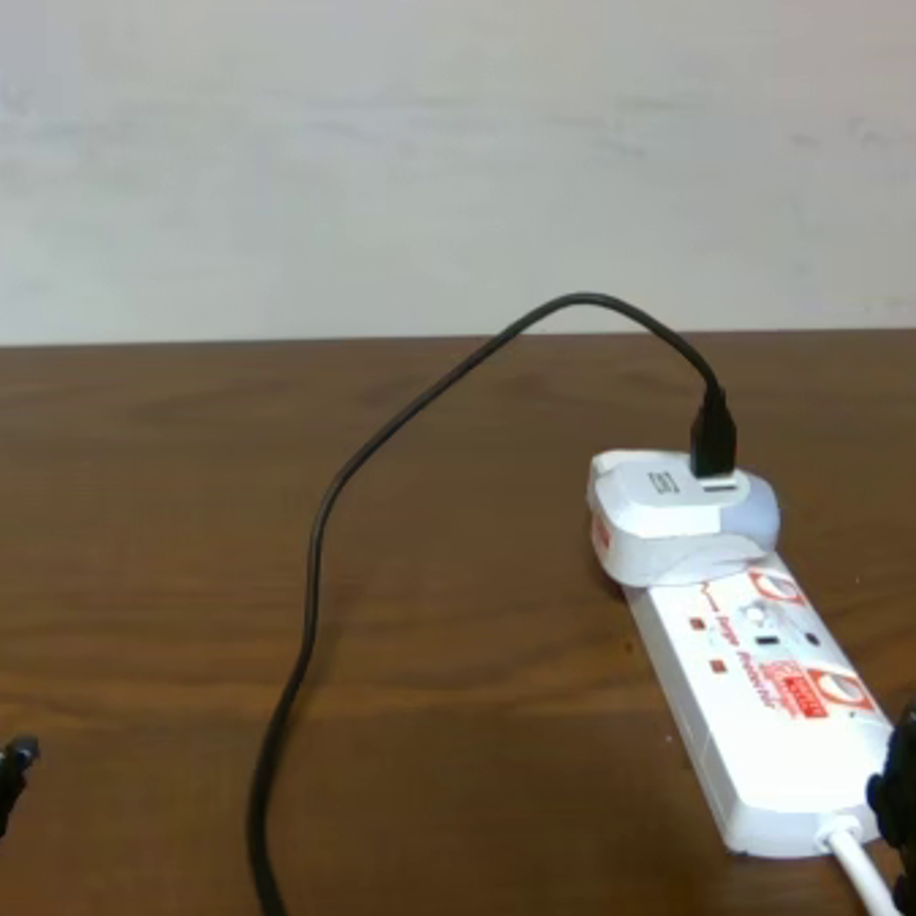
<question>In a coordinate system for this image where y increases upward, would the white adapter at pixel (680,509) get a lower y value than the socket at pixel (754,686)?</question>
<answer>no</answer>
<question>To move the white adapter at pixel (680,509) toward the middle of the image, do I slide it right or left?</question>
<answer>left</answer>
